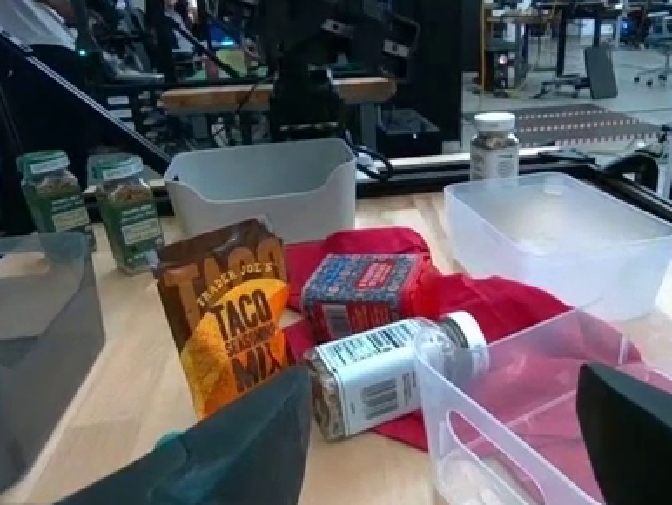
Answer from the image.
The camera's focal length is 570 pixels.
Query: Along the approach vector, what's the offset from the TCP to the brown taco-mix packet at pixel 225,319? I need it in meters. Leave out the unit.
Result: 0.172
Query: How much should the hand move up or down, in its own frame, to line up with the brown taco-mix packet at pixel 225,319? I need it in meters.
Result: down by 0.060
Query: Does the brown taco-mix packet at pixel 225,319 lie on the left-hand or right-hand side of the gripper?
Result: left
